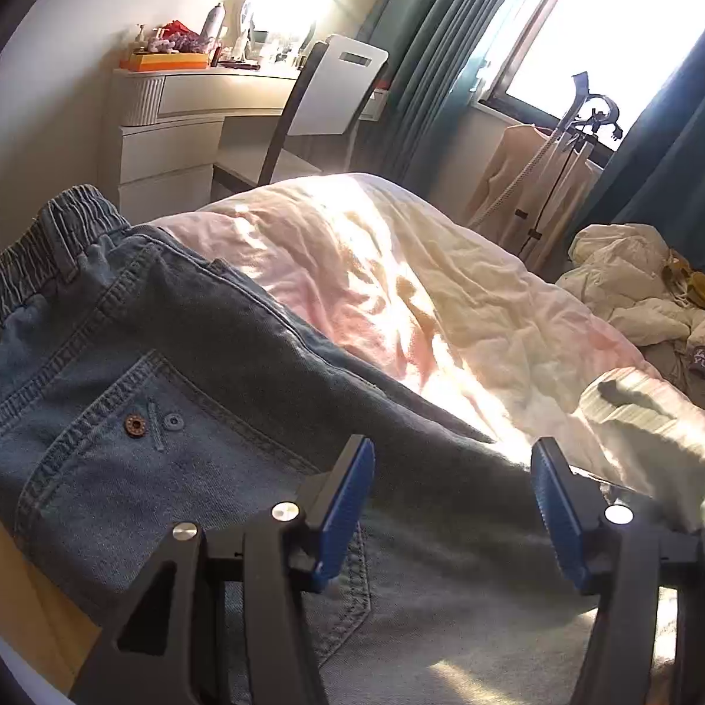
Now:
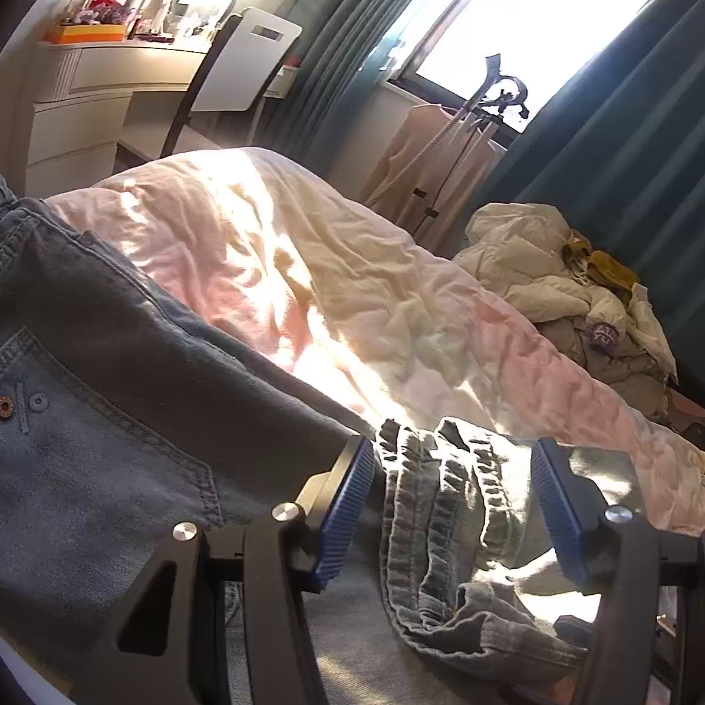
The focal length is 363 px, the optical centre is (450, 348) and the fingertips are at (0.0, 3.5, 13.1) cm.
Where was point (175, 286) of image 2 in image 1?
[301, 311]
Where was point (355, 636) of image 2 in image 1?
[472, 642]
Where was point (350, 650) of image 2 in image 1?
[466, 654]
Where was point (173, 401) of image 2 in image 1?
[314, 425]
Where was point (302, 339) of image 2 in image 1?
[427, 366]
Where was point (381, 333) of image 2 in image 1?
[502, 361]
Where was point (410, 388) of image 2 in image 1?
[530, 414]
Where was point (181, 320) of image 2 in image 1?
[320, 349]
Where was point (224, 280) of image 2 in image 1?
[349, 307]
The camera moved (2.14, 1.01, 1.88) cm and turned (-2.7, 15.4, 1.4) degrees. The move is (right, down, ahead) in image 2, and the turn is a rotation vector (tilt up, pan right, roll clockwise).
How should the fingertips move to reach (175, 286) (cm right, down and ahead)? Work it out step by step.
Same point in image 1: (301, 311)
Lens distortion: too large to triangulate
Depth ≈ 23.6 cm
Right of the camera ≈ -23.0 cm
Down from the camera ≈ -5.3 cm
Offset = (right, down, depth) − fingertips = (-23.0, -5.3, 23.6) − (0.0, 3.5, 13.1) = (-23.0, -8.8, 10.5) cm
Between the fingers? no
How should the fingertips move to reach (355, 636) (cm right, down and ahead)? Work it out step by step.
Same point in image 1: (472, 642)
Lens distortion: too large to triangulate
Depth ≈ 13.9 cm
Right of the camera ≈ -5.0 cm
Down from the camera ≈ 14.9 cm
Offset = (right, down, depth) − fingertips = (-5.0, 14.9, 13.9) − (0.0, 3.5, 13.1) = (-5.0, 11.4, 0.8) cm
Between the fingers? no
